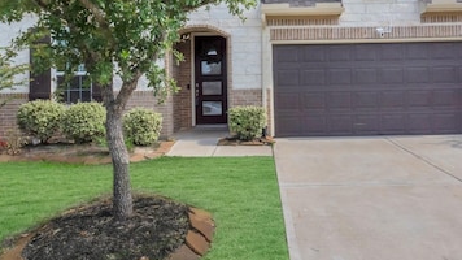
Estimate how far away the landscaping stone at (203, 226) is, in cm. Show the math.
Edges: (189, 215), (213, 235)
True size ~ 30.5 cm
Size in pixels = sqrt((213 - 189)**2 + (235 - 215)**2) = 31 px
Focal length ~ 420 px
Depth = focal length * true size / size in pixels = 420 * 30.5 / 31 = 413.2 cm
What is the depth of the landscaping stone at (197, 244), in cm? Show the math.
Edges: (186, 234), (208, 250)
True size ~ 24.3 cm
Size in pixels = sqrt((208 - 186)**2 + (250 - 234)**2) = 27 px
Depth = focal length * true size / size in pixels = 420 * 24.3 / 27 = 378.0 cm
